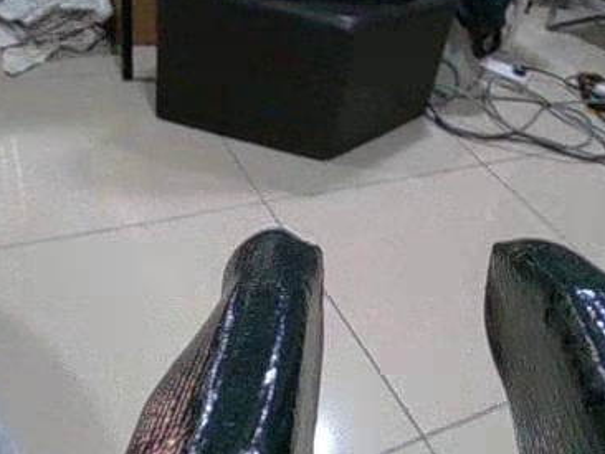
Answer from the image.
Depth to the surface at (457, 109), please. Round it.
154 centimetres.
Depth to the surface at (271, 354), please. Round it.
7 centimetres.
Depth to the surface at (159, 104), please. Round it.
132 centimetres.
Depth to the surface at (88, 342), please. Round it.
92 centimetres.
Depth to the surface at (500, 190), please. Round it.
131 centimetres.
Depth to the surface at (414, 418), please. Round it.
89 centimetres.
